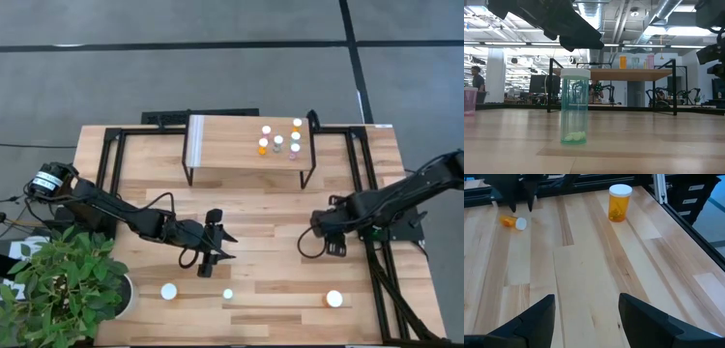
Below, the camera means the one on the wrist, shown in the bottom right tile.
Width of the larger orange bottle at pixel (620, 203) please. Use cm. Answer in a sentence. The larger orange bottle at pixel (620, 203) is roughly 4.1 centimetres across.
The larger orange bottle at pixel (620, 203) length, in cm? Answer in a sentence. The length of the larger orange bottle at pixel (620, 203) is about 7.6 centimetres.
